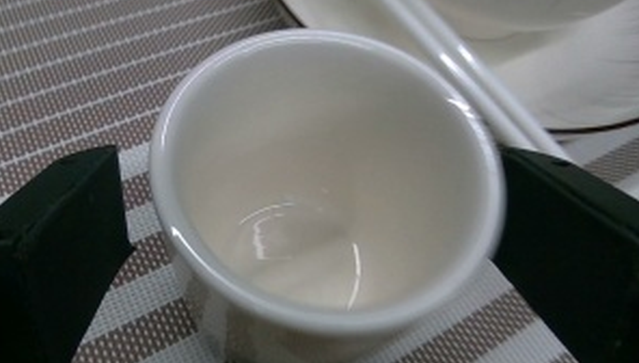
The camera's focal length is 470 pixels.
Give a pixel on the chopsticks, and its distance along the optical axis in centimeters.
column 437, row 50, 15cm

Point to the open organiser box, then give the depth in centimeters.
I don't see any open organiser box in this image.

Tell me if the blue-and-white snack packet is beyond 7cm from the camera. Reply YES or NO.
I can't tell, because I don't see any blue-and-white snack packet.

